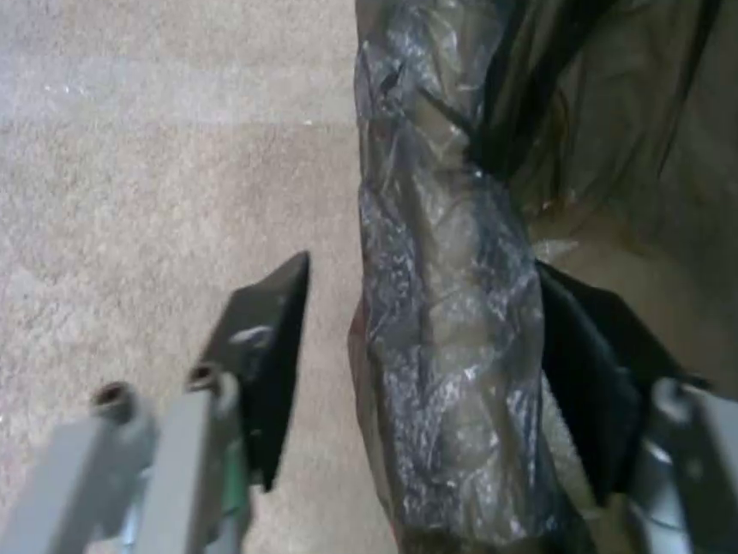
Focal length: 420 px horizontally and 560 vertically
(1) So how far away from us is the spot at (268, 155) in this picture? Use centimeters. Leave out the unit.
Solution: 30.9
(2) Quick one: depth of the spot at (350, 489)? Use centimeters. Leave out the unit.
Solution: 25.6
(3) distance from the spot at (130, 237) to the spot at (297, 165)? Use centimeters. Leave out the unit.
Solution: 11.8
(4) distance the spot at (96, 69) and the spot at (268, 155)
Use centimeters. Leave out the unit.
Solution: 13.5
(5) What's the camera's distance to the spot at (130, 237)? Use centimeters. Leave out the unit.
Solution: 27.5
